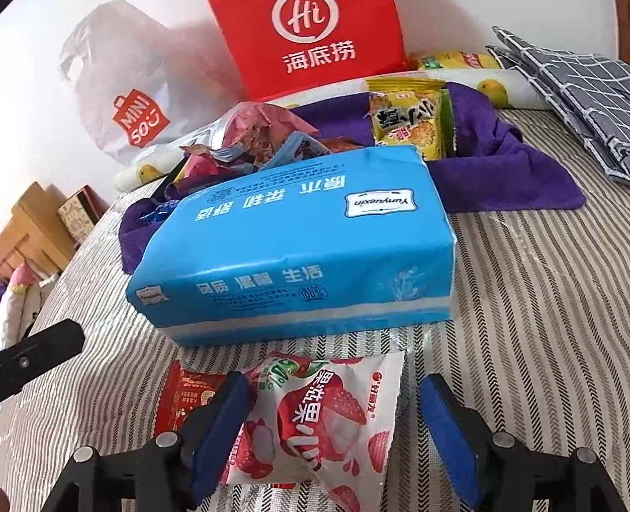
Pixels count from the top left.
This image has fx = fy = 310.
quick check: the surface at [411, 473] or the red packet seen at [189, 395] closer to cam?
surface at [411, 473]
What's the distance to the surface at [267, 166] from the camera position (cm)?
17.9
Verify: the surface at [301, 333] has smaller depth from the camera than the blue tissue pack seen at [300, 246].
No
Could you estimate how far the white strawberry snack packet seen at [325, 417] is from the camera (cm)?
9.8
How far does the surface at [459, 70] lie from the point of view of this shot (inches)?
12.1
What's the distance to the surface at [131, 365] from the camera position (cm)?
17.9
